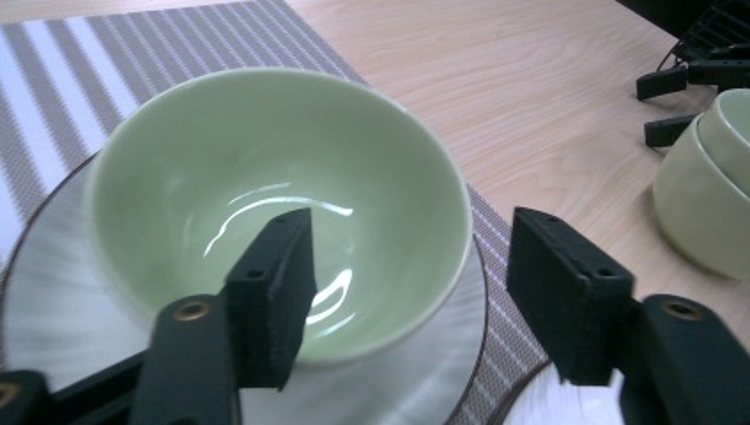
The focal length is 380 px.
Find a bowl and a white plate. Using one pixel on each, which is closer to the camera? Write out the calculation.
Bowl: pixel (257, 144), depth: about 16.8 cm
White plate: pixel (73, 332), depth: about 13.7 cm
Comparison: 13.7 < 16.8
Answer: white plate
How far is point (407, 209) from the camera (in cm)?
16.9
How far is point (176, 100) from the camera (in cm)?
13.7
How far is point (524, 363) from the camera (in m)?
0.188
